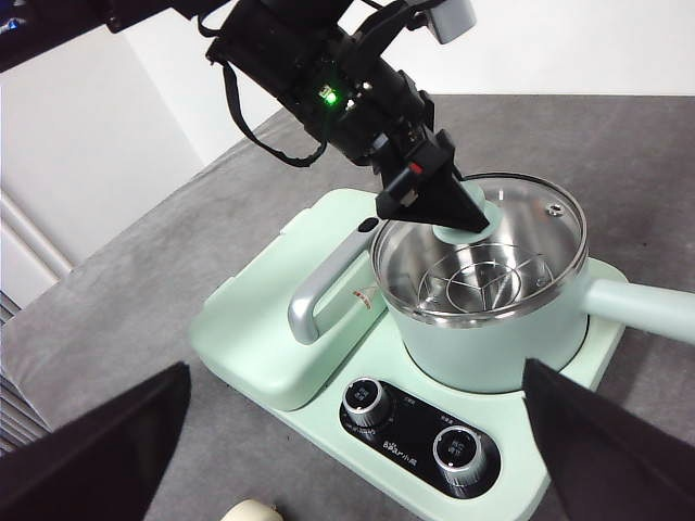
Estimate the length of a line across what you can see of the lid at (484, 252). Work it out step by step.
Physical size ≈ 15.1 cm
Edges: (392, 304), (575, 202)
Size in pixels = √((575 - 392)² + (304 - 202)²) = 210 px
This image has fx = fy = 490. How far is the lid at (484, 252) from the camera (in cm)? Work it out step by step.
Depth = focal length · physical size / size in pixels = 490 · 15.1 / 210 = 35.2 cm
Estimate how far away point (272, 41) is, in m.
0.282
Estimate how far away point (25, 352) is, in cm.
71.8
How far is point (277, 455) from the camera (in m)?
0.455
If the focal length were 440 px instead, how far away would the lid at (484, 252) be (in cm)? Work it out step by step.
Depth = focal length · physical size / size in pixels = 440 · 15.1 / 210 = 31.6 cm
